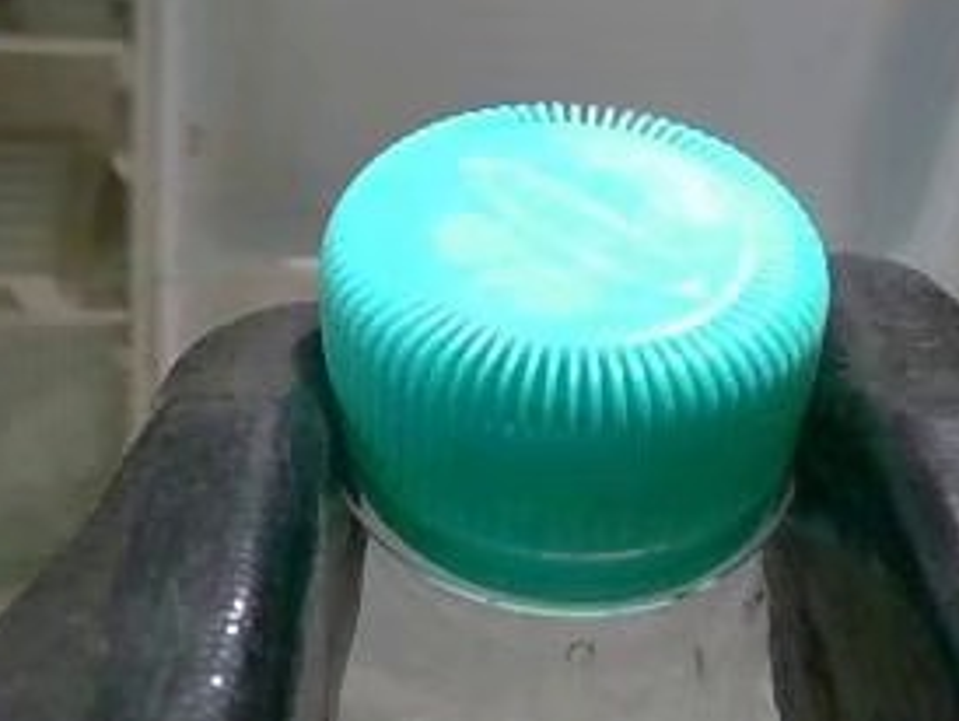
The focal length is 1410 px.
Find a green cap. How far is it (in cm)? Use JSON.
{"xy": [572, 295], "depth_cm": 7.7}
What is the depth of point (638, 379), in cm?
7.4
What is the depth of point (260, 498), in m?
0.07
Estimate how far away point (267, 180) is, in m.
0.65
